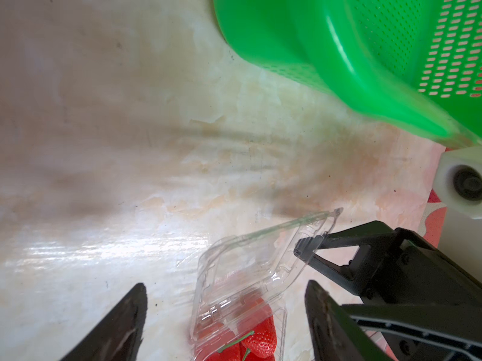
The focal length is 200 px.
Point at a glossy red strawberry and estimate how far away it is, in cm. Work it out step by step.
Position in the image: (260, 342)
Edges: (254, 327), (276, 346)
Apparent size = √((276 − 254)² + (346 − 327)²) = 29 px
True size ≈ 2.9 cm
Distance from the camera = focal length × true size ÷ apparent size = 200 × 2.9 ÷ 29 = 20.0 cm
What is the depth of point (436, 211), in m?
0.512
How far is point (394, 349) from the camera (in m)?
0.130
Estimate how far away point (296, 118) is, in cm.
19.0
